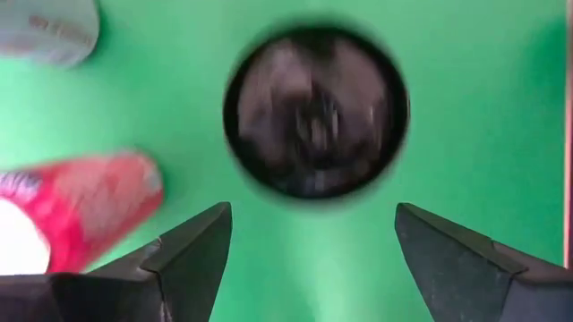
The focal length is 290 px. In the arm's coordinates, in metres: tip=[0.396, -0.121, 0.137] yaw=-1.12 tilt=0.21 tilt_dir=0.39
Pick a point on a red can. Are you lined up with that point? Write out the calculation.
Red can: pixel (76, 201)
Where the gripper would land: (300, 167)
Error right in the image ≈ -0.117 m
Error up in the image ≈ -0.005 m
Image right, in the arm's axes = (cos(yaw), sin(yaw)) = (cos(-1.12), sin(-1.12)) = (0.436, -0.900)
Image up, in the arm's axes = (-sin(yaw), cos(yaw)) = (0.900, 0.436)
Move = error right · image right + error up · image up = -0.117 · (0.436, -0.900) + (-0.005) · (0.900, 0.436) = (-0.056, 0.103) m
Goal = tip + move = (0.396, -0.121) + (-0.056, 0.103) = (0.340, -0.018) m
Distance to move = √((-0.056)² + 0.103²) = 0.117 m
Lined up (within 0.02 m)? 0.117 ≥ 0.02, so no
